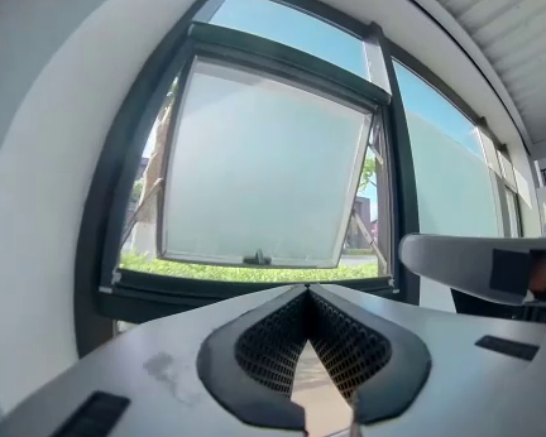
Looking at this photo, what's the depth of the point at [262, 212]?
approximately 31.9 inches
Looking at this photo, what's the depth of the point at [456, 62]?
approximately 29.0 inches
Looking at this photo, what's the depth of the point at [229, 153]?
approximately 28.1 inches
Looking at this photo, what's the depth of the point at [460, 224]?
approximately 33.6 inches
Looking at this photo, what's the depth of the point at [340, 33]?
approximately 32.0 inches
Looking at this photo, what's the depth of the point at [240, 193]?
approximately 30.3 inches
